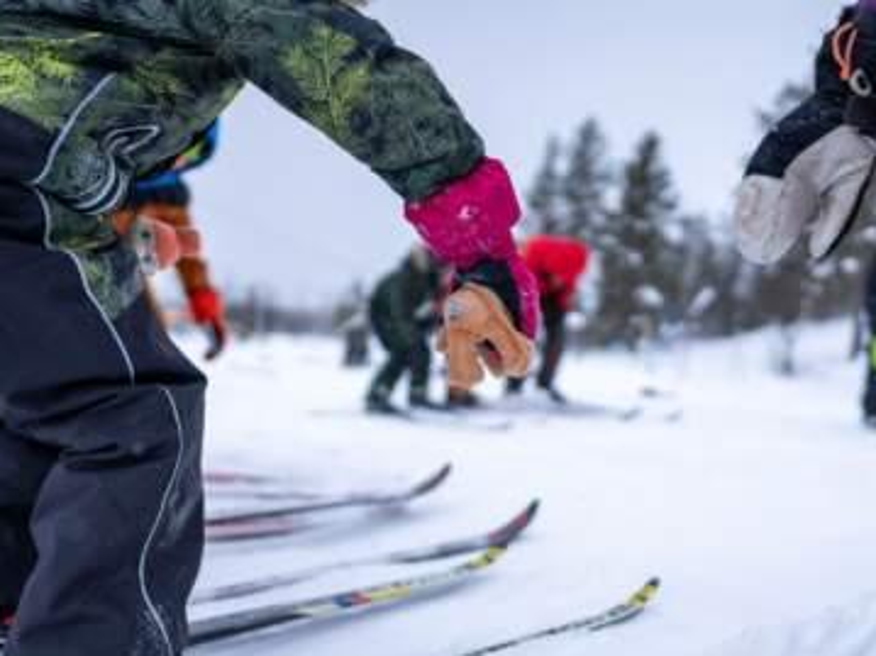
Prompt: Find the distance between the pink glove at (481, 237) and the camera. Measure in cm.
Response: 142.2cm

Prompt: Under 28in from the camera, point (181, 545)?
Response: no

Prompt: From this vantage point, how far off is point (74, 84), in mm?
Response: 1326mm

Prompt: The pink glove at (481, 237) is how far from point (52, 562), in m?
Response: 0.727m

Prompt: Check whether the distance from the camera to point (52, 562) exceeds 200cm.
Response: no

